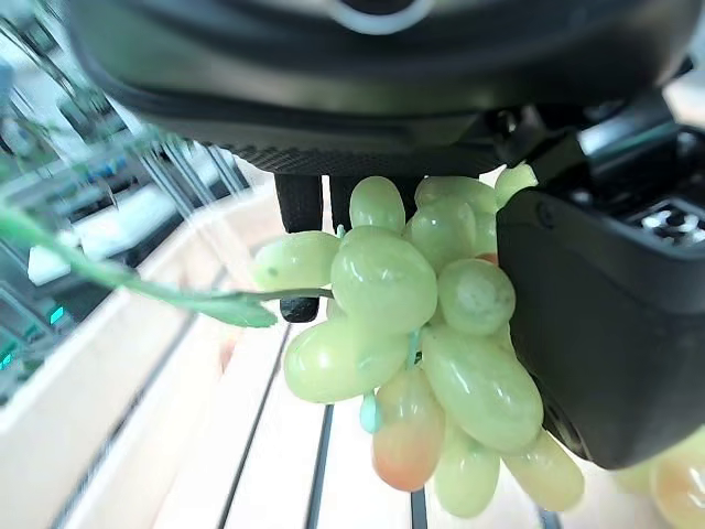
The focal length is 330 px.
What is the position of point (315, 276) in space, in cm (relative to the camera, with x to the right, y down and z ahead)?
(-1.5, 0.0, 9.3)

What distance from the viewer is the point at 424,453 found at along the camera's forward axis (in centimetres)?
8.7

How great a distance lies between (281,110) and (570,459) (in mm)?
104

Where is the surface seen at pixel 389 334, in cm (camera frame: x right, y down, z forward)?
(0.5, 1.4, 7.8)

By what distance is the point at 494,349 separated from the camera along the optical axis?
0.08 meters

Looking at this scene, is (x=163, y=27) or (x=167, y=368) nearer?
(x=163, y=27)

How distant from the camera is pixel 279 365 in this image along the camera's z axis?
0.995ft

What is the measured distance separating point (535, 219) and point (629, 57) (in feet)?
0.09

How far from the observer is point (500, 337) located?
78 millimetres

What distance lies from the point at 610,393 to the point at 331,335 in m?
0.06

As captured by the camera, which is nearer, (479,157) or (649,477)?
(479,157)

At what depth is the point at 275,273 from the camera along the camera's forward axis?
9.4 cm

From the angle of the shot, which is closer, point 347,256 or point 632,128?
point 632,128

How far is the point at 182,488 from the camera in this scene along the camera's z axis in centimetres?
24.0

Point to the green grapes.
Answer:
[427, 334]

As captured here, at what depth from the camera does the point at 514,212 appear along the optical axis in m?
0.07

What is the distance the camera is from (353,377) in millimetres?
80

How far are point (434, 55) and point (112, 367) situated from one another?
292mm
